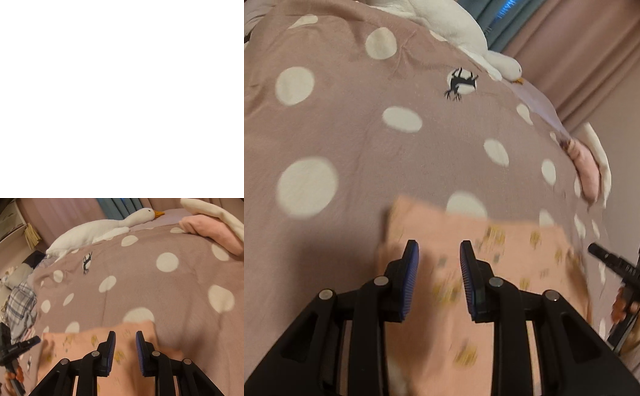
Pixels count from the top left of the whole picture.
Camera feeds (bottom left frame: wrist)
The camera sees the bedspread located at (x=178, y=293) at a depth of 8 in.
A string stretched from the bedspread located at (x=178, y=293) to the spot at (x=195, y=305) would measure 2 in.
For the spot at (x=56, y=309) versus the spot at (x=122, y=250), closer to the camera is the spot at (x=122, y=250).
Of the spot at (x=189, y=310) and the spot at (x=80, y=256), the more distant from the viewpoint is the spot at (x=80, y=256).
